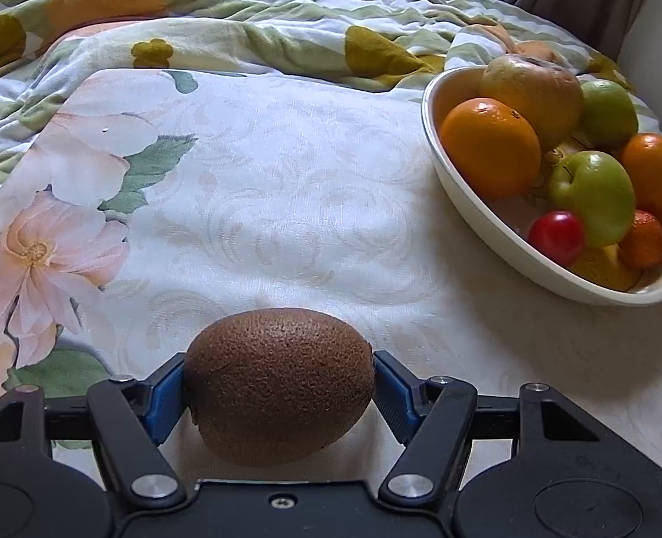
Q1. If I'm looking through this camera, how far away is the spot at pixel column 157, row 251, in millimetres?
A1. 188 millimeters

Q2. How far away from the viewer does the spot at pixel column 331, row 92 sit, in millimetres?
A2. 280 millimeters

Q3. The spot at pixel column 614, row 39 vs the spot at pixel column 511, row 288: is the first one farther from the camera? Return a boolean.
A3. true

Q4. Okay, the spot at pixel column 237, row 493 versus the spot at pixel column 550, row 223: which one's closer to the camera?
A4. the spot at pixel column 237, row 493

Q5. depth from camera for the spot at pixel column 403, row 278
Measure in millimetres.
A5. 201 millimeters

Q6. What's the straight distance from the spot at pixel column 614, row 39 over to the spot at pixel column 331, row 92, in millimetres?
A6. 1344 millimeters

